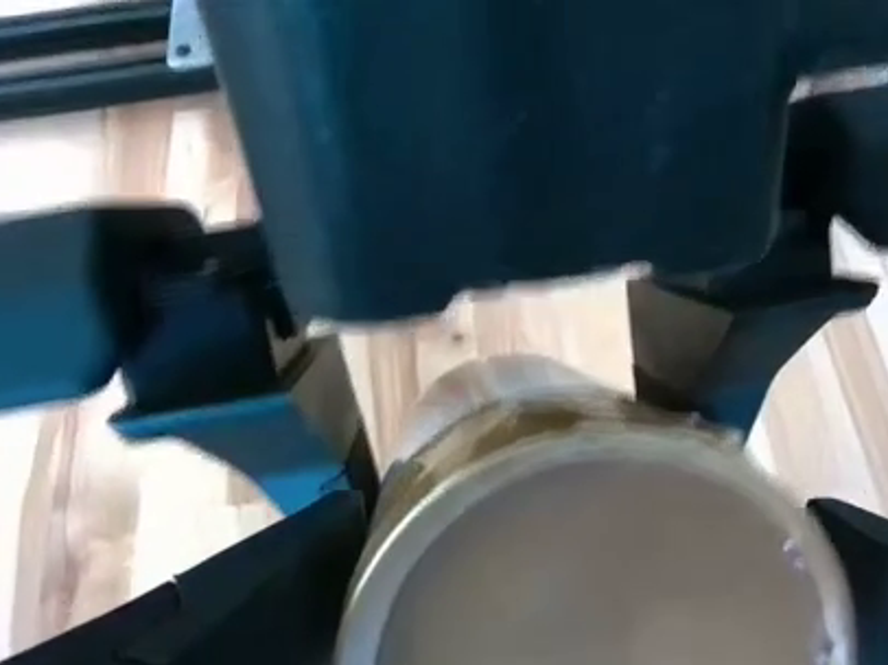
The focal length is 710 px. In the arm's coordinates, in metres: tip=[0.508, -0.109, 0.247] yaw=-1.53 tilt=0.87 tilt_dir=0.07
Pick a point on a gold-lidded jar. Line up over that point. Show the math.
Gold-lidded jar: at (596, 626)
Going straight down, the gripper lands at: (588, 523)
Error right in the image ~ -0.001 m
Error up in the image ~ -0.019 m
Image right, in the arm's axes = (cos(yaw), sin(yaw)) = (cos(-1.53), sin(-1.53)) = (0.041, -0.999)
Image up, in the arm's axes = (-sin(yaw), cos(yaw)) = (0.999, 0.041)
Move = error right * image right + error up * image up = -0.001 * (0.041, -0.999) + (-0.019) * (0.999, 0.041) = (-0.019, 0.000) m
Target = tip + move = (0.508, -0.109) + (-0.019, 0.000) = (0.489, -0.109) m
Distance to move = sqrt((-0.019)**2 + 0.000**2) = 0.019 m
Already lined up (within 0.02 m)? 0.019 < 0.02, so yes
